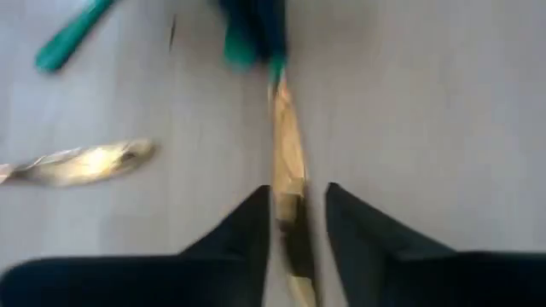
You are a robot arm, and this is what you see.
1. How far is the green handle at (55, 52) in front of your fingers, counting only the gripper's forward direction? Roughly is fine.
about 12 cm
2. The green handle - right of the hand or not? Return a boolean.
false
3. Tell me the along-axis distance from the gripper's tips to the gold blade at (77, 166). Roughly is fine.
about 7 cm
4. Which side of the fingers is the gold blade at (77, 166) on, and how far over? Roughly is fine.
left: 14 cm
5. How far is the green handle from the tool's pointing line, up or down, in the wrist camera image? Roughly is fine.
up: 5 cm
